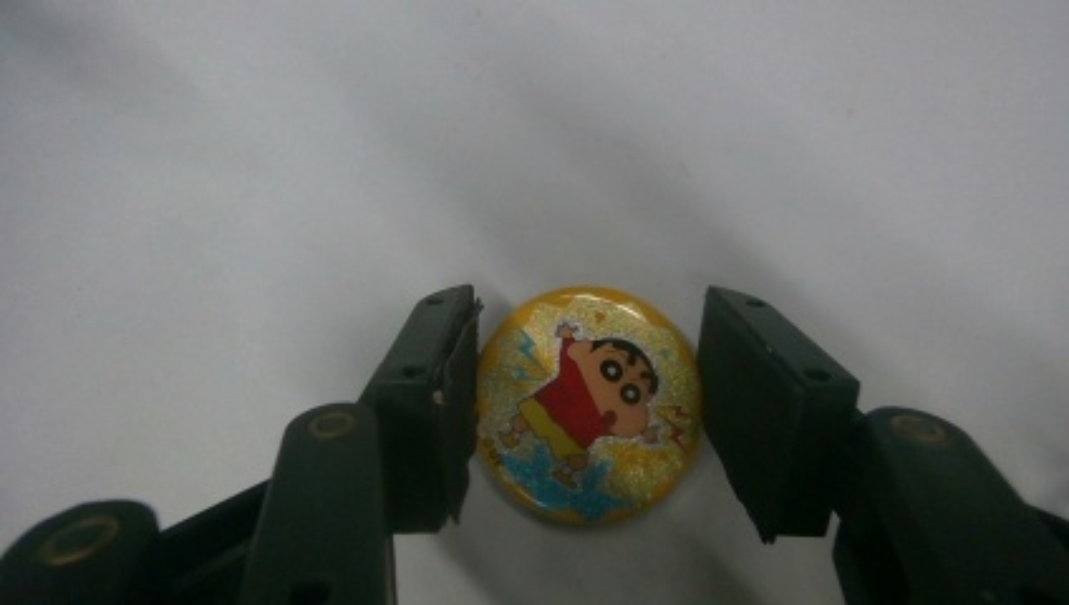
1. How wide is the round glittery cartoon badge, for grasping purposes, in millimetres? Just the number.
35
